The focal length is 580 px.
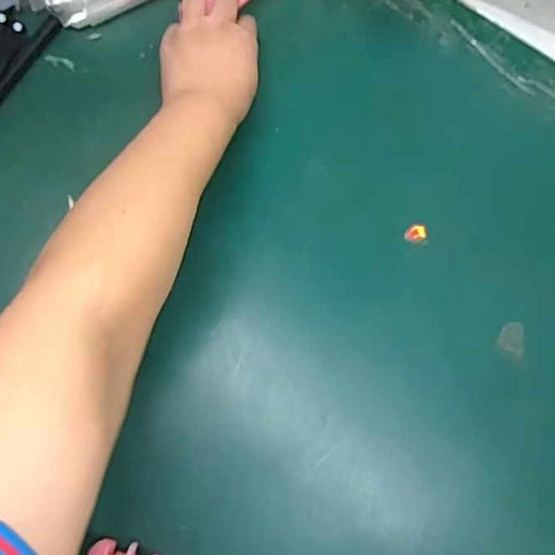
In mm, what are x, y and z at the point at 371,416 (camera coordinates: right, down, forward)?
(69, 100, 426)

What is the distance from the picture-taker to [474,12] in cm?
50.8

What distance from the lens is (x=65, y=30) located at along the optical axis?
0.502 metres

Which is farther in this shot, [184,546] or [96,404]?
[184,546]

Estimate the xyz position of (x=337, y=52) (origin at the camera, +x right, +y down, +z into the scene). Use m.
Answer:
(0.054, -0.201, 0.505)

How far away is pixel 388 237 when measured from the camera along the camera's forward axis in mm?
461

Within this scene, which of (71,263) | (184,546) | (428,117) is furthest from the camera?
(428,117)

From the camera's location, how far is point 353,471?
415 millimetres

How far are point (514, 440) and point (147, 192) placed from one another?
1.025ft

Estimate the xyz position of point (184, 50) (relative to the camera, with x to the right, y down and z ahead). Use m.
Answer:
(-0.070, -0.171, 0.427)

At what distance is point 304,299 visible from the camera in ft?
1.459

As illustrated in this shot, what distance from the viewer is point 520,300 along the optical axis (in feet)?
1.462

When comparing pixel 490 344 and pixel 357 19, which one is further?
pixel 357 19

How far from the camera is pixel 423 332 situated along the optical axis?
44.2 centimetres

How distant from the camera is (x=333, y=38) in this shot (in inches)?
20.09

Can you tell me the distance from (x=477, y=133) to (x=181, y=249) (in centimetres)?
28.8

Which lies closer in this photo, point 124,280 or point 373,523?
point 124,280

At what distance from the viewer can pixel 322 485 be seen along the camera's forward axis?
0.413 m

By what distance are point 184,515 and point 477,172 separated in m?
0.344

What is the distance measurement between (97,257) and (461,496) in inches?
11.88

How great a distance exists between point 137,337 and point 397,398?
0.734ft

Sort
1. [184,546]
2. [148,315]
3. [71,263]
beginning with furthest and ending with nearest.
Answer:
[184,546] → [148,315] → [71,263]

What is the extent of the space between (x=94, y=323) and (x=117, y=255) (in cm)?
3.8
